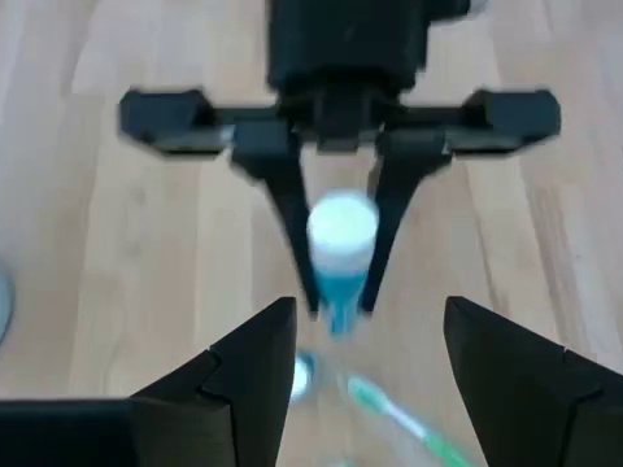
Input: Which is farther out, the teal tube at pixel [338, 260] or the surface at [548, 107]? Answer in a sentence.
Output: It would be the surface at [548, 107].
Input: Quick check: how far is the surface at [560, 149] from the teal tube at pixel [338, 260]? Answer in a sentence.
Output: That's roughly 31.1 cm.
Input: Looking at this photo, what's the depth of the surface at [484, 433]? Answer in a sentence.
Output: The depth is 8.3 cm.
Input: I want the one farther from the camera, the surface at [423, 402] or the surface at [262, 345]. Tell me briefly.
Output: Looks like the surface at [423, 402].
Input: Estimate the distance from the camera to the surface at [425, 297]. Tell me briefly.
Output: 32.3 cm, roughly.
